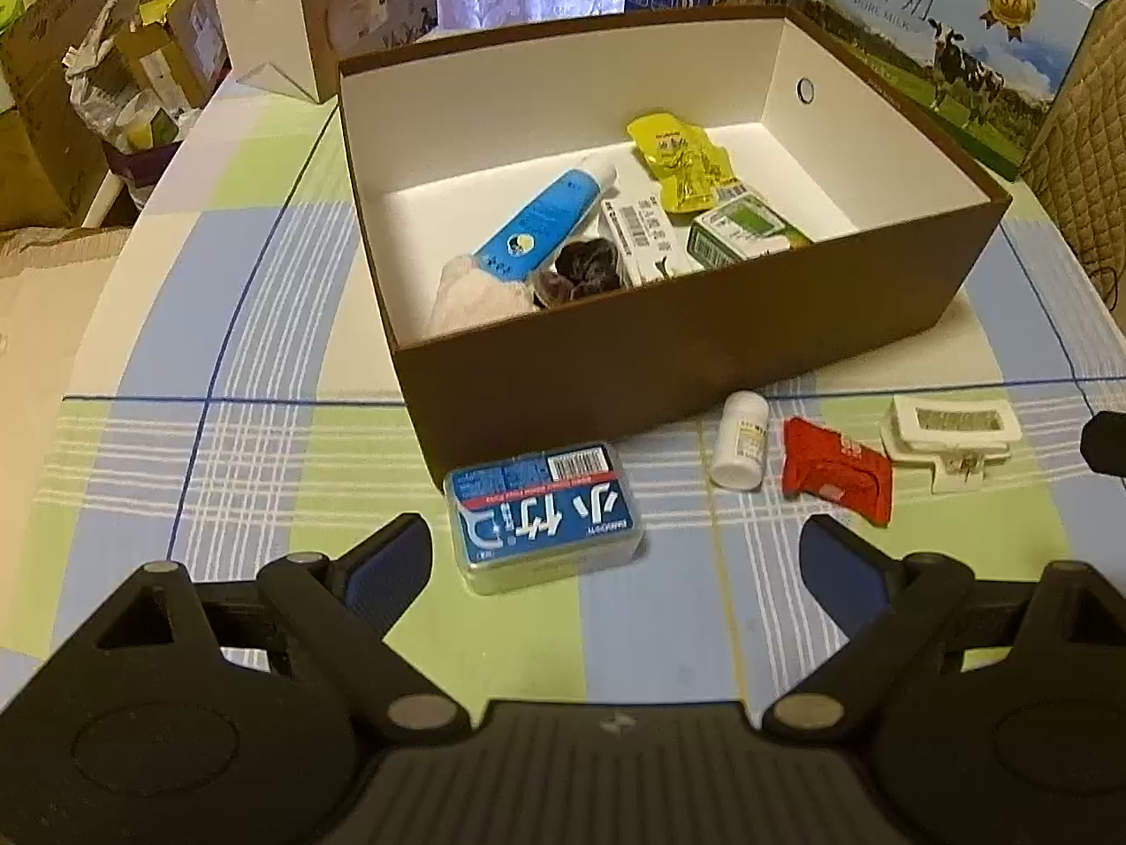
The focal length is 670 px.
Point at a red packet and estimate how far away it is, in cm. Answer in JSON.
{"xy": [833, 467], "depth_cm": 31.9}
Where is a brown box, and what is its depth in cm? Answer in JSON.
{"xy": [455, 127], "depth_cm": 40.8}
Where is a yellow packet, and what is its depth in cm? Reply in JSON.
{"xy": [690, 168], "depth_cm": 44.9}
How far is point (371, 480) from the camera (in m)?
0.313
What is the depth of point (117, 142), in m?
0.770
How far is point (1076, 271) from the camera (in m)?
0.471
